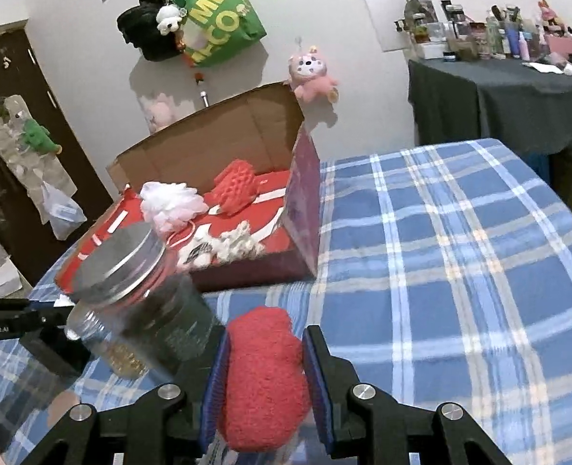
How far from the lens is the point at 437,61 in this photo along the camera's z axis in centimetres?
86.7

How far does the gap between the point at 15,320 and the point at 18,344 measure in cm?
34.2

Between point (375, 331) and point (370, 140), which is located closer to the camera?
point (375, 331)

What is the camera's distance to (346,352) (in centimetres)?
18.5

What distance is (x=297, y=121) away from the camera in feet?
1.40

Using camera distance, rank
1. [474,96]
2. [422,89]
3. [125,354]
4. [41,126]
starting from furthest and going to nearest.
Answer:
[41,126]
[422,89]
[474,96]
[125,354]

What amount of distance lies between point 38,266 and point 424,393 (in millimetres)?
1651

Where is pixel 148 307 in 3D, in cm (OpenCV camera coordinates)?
(-6.7, 3.6, 13.0)

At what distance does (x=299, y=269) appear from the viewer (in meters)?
0.25

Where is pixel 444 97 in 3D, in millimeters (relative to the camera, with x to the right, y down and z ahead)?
(494, -425, 760)

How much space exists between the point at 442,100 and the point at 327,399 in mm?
987

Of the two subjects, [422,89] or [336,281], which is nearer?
[336,281]

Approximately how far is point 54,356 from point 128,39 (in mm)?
1263

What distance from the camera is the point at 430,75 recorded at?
826 millimetres

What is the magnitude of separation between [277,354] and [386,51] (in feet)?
4.38

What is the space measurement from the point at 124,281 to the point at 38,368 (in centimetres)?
34.7

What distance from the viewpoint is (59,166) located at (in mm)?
1313

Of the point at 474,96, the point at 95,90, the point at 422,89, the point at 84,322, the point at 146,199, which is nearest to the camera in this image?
the point at 84,322

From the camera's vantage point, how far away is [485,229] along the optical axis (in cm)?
22.6

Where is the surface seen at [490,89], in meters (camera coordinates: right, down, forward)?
(0.476, -0.340, 0.509)

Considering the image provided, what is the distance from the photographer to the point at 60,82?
49.29 inches

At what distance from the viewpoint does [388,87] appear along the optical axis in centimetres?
115.6
